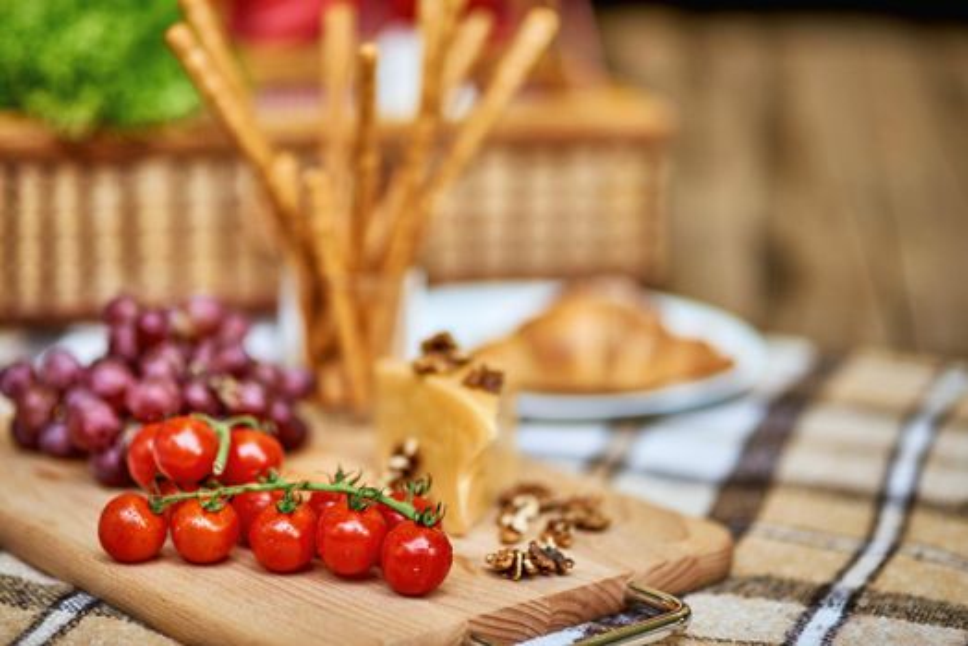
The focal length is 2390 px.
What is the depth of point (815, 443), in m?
1.161
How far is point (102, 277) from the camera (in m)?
1.347
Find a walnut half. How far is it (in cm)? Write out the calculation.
Pixel: (529, 562)
Endpoints: (486, 562), (573, 560)
Size in pixels = sqrt((573 - 486)^2 + (562 - 560)^2) = 87 px
Real size: about 3.4 cm
Depth = focal length * real size / size in pixels = 2390 * 3.4 / 87 = 93.4 cm
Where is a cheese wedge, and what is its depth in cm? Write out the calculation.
Pixel: (447, 438)
Endpoints: (388, 360), (494, 502)
Size in pixels = sqrt((494 - 388)^2 + (502 - 360)^2) = 177 px
Real size: about 7.4 cm
Depth = focal length * real size / size in pixels = 2390 * 7.4 / 177 = 99.9 cm
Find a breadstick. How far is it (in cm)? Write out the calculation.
Pixel: (473, 133)
Endpoints: (385, 272), (549, 10)
Size in pixels = sqrt((549 - 385)^2 + (272 - 10)^2) = 309 px
Real size: about 14.7 cm
Depth = focal length * real size / size in pixels = 2390 * 14.7 / 309 = 113.7 cm
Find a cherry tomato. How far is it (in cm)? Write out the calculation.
Pixel: (350, 539)
Endpoints: (337, 573), (370, 506)
Size in pixels = sqrt((370 - 337)^2 + (573 - 506)^2) = 75 px
Real size: about 2.8 cm
Depth = focal length * real size / size in pixels = 2390 * 2.8 / 75 = 89.2 cm
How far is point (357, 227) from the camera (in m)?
1.155
